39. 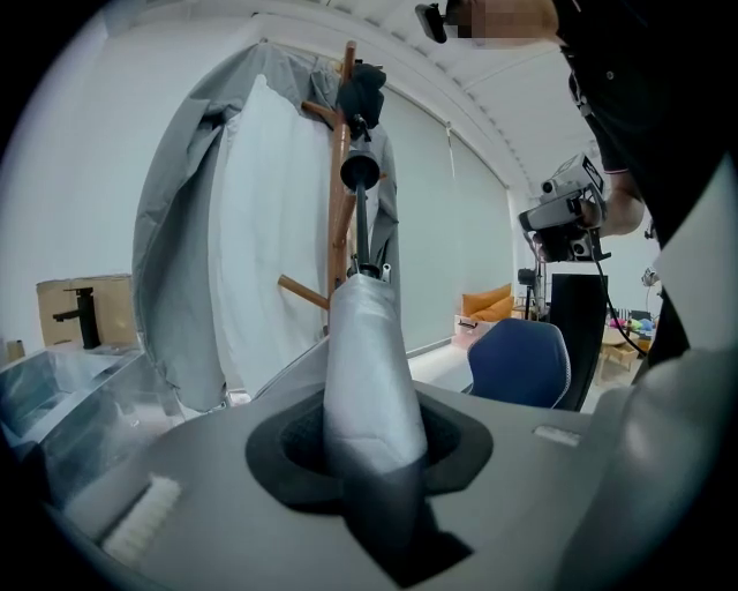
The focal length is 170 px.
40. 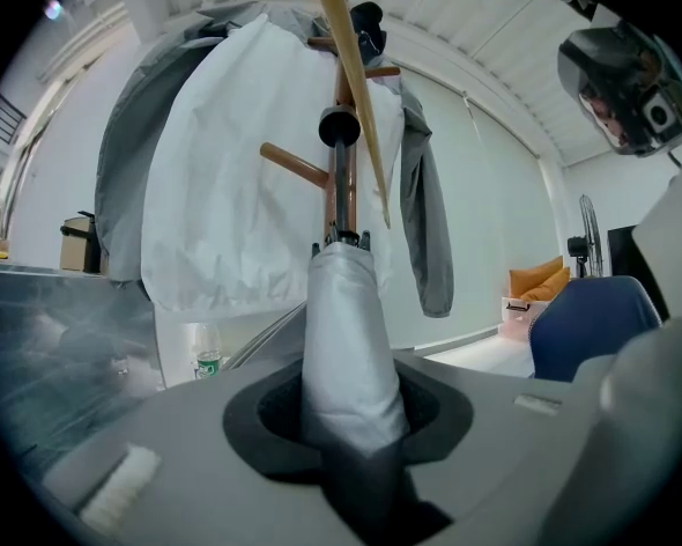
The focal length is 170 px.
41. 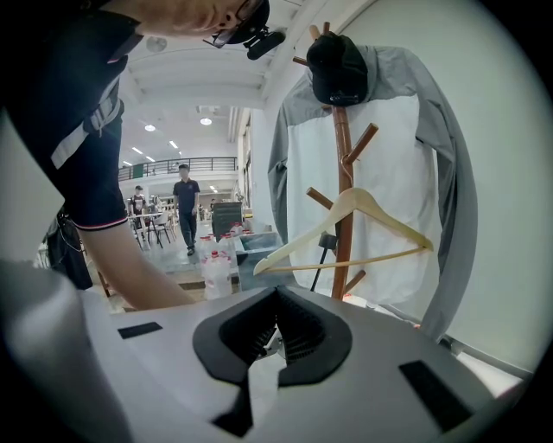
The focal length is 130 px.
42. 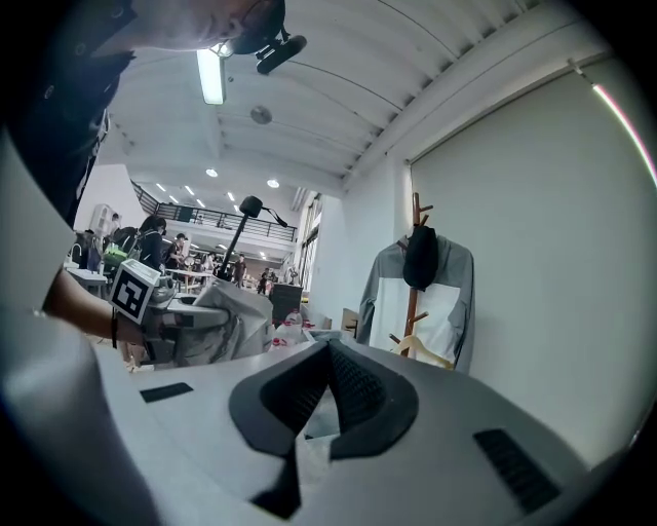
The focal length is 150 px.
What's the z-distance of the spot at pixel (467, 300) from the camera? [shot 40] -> 87.7 centimeters
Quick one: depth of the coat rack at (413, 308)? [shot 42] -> 58.7 centimeters
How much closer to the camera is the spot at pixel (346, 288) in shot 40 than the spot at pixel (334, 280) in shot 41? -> 20.7 centimeters
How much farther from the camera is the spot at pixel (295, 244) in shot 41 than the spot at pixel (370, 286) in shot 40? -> 16.2 centimeters
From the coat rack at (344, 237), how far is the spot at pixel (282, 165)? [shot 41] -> 29.7 centimeters
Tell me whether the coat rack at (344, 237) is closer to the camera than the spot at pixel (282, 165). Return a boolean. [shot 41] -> true
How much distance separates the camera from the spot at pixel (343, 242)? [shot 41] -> 26.2 centimeters
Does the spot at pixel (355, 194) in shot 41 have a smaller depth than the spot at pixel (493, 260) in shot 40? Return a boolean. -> true
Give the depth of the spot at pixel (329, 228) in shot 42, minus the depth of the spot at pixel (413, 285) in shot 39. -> 177.9 centimeters
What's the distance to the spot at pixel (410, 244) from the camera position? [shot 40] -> 34.8 centimeters
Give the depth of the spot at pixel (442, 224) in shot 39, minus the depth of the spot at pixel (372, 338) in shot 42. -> 54.7 centimeters
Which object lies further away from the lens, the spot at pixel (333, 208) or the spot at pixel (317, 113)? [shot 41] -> the spot at pixel (317, 113)
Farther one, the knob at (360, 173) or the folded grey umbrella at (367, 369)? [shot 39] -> the knob
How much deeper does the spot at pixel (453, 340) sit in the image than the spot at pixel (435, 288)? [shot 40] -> 57.7 centimeters
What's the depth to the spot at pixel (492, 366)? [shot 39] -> 67.0 centimeters
